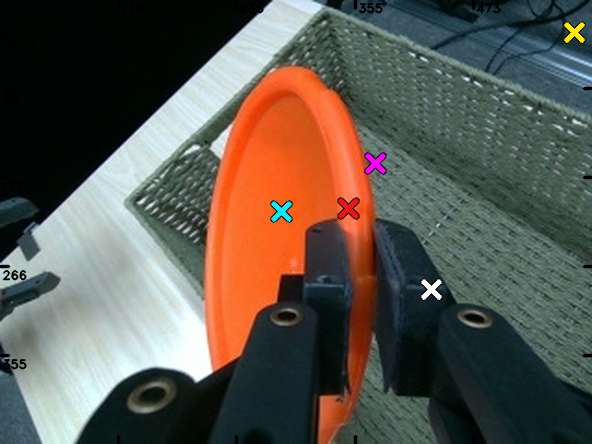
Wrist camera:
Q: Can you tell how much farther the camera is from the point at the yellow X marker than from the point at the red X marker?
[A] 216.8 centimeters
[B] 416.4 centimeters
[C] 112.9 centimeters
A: [C] 112.9 centimeters
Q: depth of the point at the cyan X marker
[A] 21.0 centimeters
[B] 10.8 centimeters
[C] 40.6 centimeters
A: [A] 21.0 centimeters
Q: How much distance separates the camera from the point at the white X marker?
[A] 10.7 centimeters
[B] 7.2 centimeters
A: [B] 7.2 centimeters
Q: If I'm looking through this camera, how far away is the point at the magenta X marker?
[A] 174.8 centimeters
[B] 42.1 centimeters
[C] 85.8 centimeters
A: [B] 42.1 centimeters
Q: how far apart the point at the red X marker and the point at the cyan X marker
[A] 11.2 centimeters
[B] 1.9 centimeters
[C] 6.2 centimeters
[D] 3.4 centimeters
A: [A] 11.2 centimeters
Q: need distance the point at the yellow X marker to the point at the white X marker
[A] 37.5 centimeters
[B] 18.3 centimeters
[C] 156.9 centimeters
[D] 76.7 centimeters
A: [C] 156.9 centimeters
